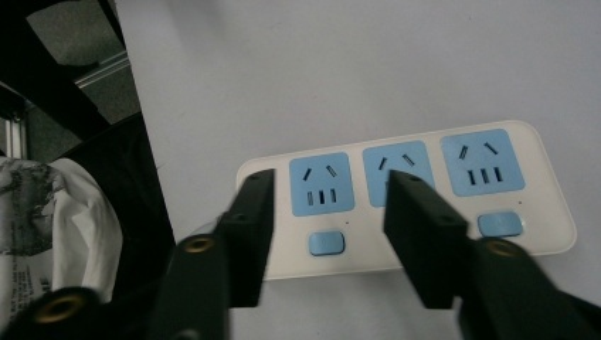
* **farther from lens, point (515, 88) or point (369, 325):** point (515, 88)
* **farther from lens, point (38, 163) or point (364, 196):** point (38, 163)
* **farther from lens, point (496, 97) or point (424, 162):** point (496, 97)
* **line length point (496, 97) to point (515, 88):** 1.3cm
